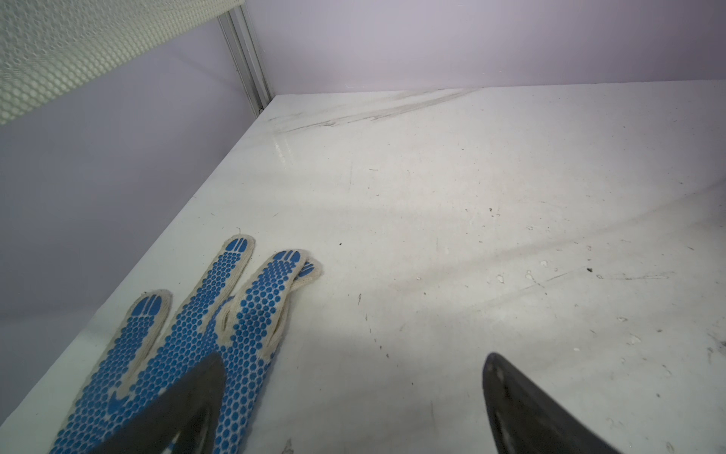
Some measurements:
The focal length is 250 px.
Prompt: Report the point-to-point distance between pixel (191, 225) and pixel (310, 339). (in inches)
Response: About 6.7 inches

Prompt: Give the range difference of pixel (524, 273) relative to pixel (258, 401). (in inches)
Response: About 1.1 inches

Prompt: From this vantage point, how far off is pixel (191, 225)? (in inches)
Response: About 9.8 inches

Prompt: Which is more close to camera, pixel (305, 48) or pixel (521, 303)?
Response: Pixel (521, 303)

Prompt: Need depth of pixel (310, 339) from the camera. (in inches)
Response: About 6.5 inches

